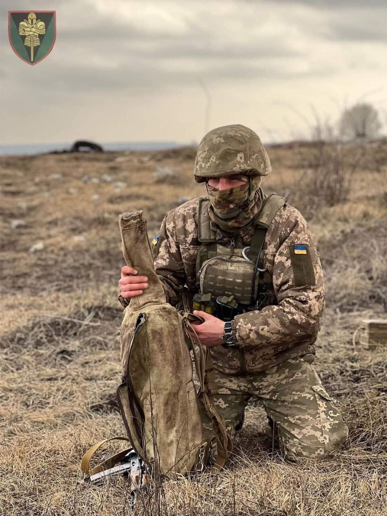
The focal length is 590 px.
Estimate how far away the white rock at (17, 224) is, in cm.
1168.0
